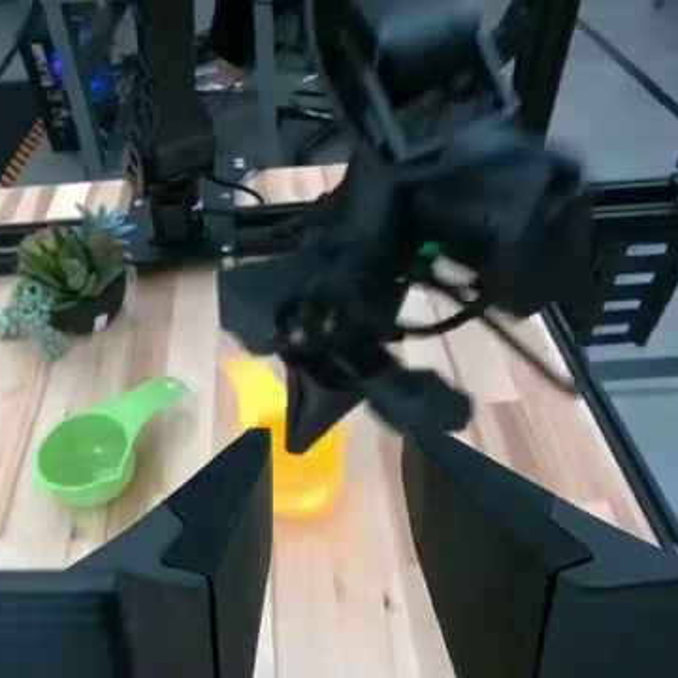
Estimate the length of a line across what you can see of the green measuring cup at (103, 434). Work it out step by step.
True size ≈ 10.8 cm
Edge pixels: (60, 500), (136, 386)
Size in pixels = √((136 − 60)² + (500 − 386)²) = 137 px
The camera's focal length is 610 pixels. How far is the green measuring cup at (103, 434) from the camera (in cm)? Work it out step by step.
Distance from the camera = focal length × true size / size in pixels = 610 × 10.8 / 137 = 48.1 cm
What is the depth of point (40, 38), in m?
2.409
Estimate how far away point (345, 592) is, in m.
0.419
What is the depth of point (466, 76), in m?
0.286
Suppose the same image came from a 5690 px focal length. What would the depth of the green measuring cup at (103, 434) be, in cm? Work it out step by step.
Distance from the camera = focal length × true size / size in pixels = 5690 × 10.8 / 137 = 448.6 cm
